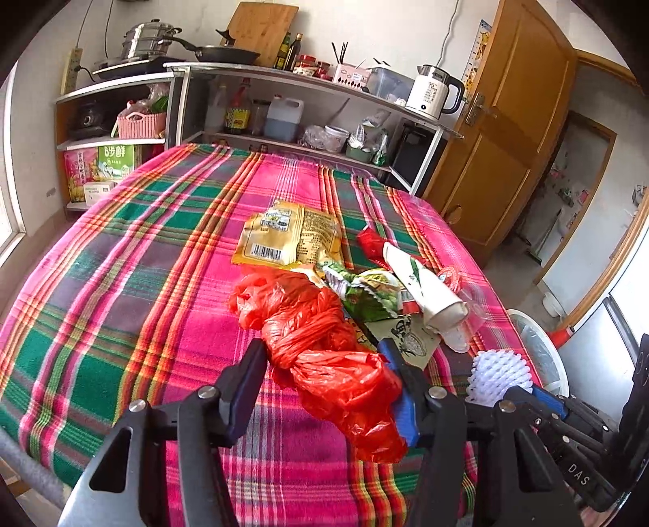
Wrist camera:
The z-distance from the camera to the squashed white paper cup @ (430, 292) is 7.0 inches.
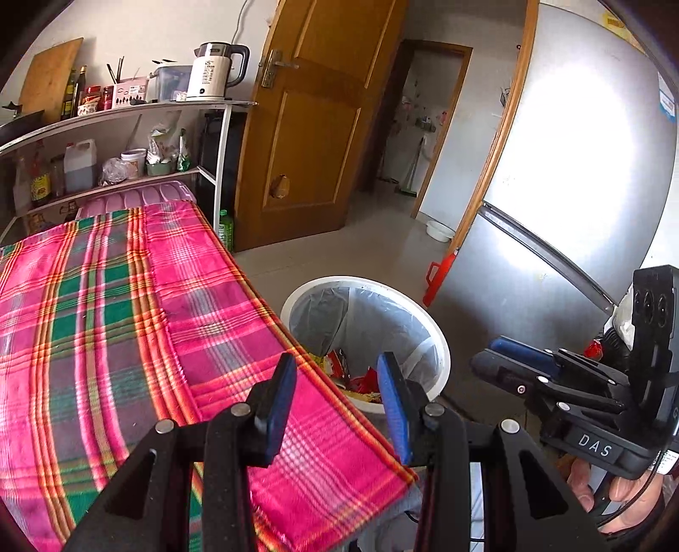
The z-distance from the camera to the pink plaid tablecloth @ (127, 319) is 7.8 inches.
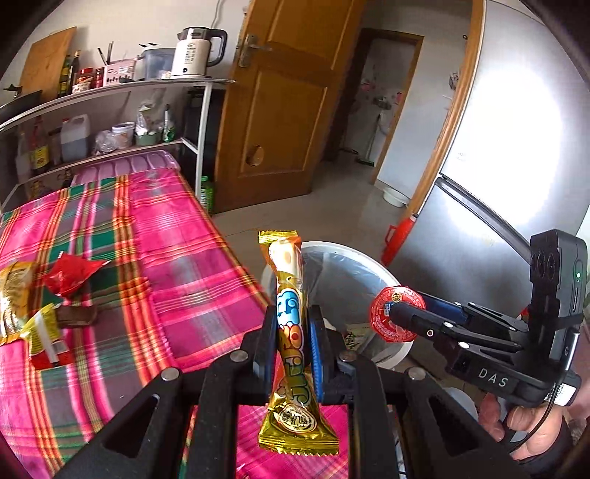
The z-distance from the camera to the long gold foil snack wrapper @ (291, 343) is 3.9 inches.
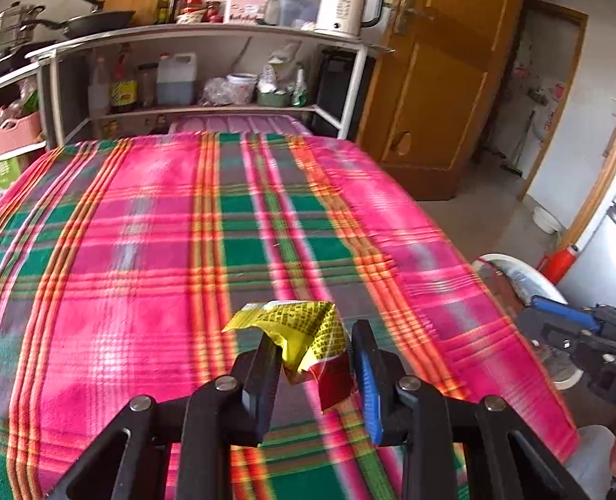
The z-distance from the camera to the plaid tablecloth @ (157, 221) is 9.8 inches.
